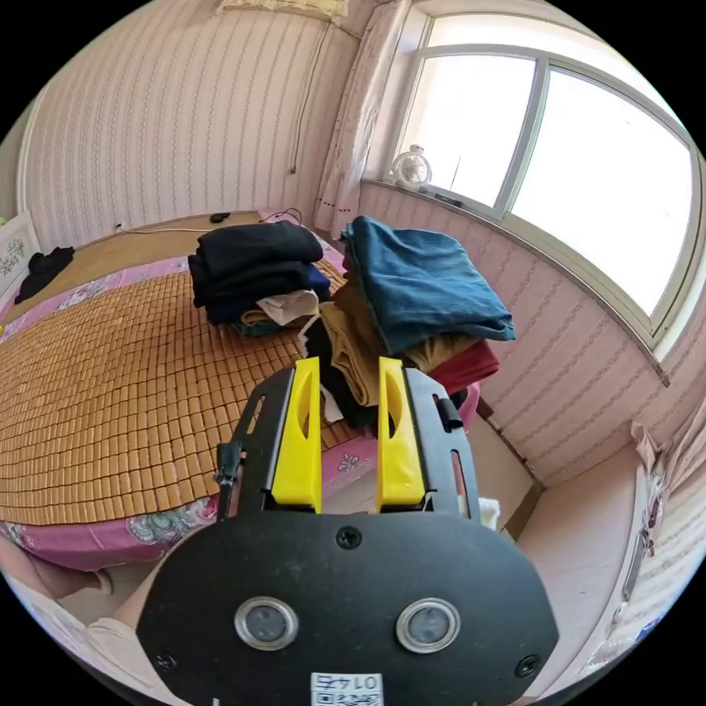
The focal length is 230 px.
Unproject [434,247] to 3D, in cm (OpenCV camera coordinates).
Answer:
(13.3, -17.2, 33.6)

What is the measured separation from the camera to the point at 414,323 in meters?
0.259

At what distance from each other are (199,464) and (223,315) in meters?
0.296

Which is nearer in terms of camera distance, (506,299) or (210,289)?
(210,289)

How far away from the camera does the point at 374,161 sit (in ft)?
4.621

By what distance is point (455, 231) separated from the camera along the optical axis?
1.073 meters

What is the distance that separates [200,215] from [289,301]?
5.143ft

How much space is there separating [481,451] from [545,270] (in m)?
0.994

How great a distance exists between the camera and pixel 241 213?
4.632 ft

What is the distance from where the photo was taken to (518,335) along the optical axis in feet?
3.152

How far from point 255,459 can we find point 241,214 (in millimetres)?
1876

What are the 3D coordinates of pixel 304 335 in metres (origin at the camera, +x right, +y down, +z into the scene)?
(-0.099, -0.035, 0.455)

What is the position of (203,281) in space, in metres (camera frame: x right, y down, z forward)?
(-0.307, -0.149, 0.396)

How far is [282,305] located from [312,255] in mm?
159

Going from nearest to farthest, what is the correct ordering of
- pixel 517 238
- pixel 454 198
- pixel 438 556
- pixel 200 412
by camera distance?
pixel 438 556 < pixel 200 412 < pixel 517 238 < pixel 454 198

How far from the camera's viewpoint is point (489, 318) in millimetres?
257

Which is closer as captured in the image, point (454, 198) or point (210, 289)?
point (210, 289)

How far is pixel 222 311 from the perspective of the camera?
0.429 m

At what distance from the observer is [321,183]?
1.684 m

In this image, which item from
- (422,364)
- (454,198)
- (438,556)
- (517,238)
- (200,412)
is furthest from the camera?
(454,198)

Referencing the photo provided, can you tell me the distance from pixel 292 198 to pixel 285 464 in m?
2.173

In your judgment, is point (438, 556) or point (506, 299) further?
point (506, 299)

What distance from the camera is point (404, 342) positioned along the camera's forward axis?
267mm
